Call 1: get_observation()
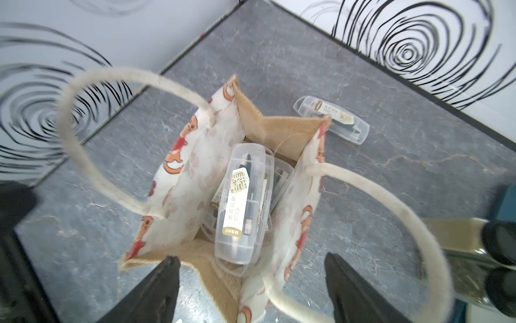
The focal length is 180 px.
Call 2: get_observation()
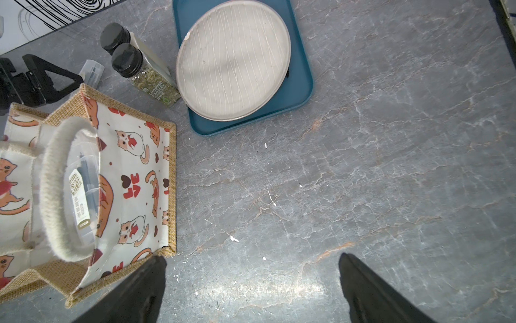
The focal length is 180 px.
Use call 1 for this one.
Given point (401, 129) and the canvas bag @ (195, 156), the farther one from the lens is point (401, 129).
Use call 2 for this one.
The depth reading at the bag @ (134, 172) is 24 cm.
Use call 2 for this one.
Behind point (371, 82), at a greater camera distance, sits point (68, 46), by 18 cm.
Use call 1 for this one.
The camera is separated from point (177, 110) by 38 cm.
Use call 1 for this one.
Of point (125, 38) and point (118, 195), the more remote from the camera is point (125, 38).
